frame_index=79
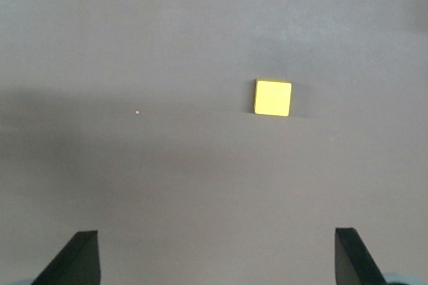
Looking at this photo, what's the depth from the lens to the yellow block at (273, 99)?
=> Roughly 23.1 inches
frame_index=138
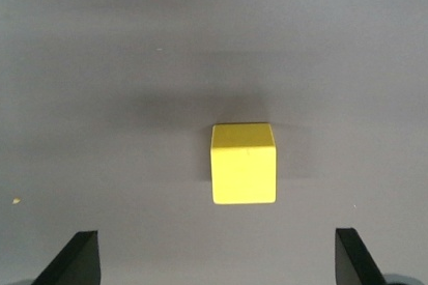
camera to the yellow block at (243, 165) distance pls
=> Roughly 12.1 inches
